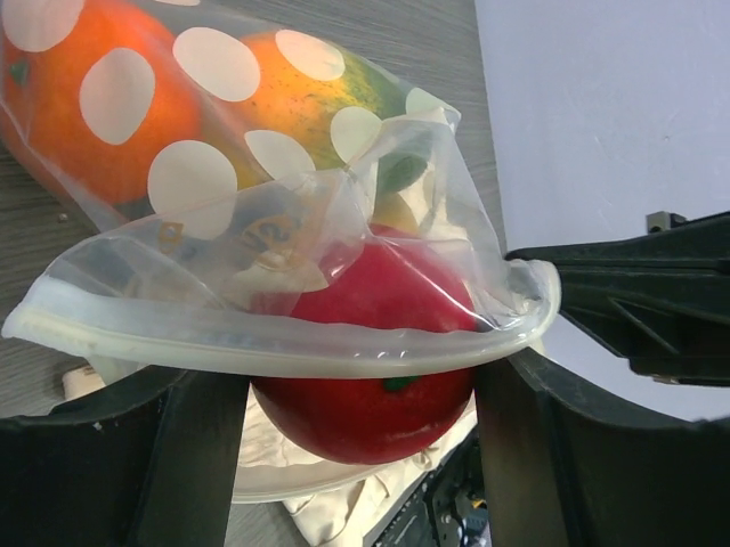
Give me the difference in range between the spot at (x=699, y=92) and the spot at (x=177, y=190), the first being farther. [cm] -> ~41.0 cm.
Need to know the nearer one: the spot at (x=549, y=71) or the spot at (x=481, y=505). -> The spot at (x=481, y=505).
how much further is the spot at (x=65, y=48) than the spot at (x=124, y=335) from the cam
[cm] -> ~4.9 cm.
